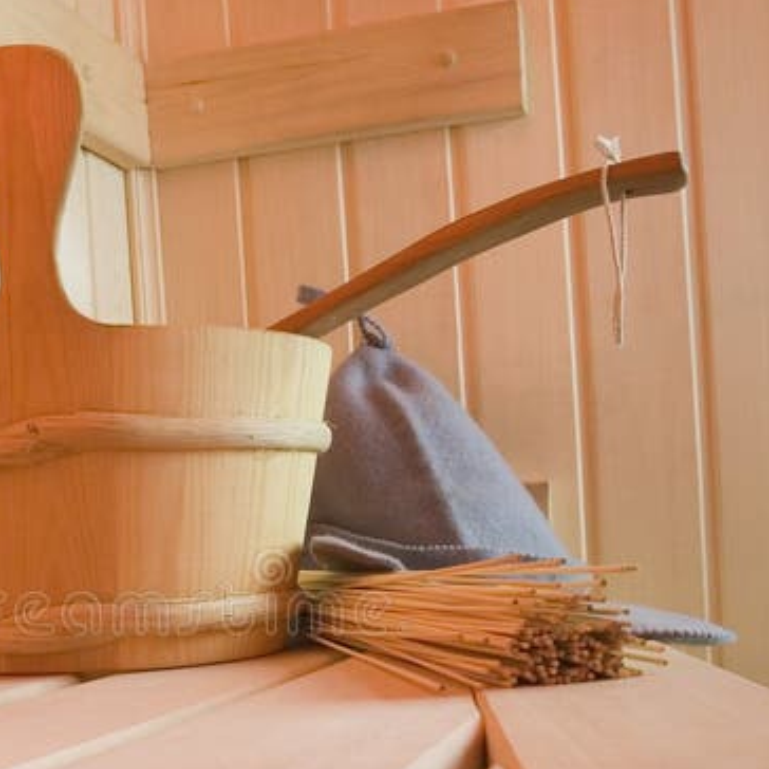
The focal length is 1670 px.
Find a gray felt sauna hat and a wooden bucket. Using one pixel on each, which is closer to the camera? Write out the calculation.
Gray felt sauna hat: at (427, 482), depth ≈ 106.9 cm
Wooden bucket: at (79, 444), depth ≈ 81.0 cm
Compare the depths: 81.0 < 106.9
Closer: wooden bucket
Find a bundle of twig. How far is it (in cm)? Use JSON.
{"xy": [478, 624], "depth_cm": 78.8}
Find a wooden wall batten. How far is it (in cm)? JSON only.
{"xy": [339, 87], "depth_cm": 140.9}
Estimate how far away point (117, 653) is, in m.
0.84
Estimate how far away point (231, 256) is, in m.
1.47
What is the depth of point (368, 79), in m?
1.40
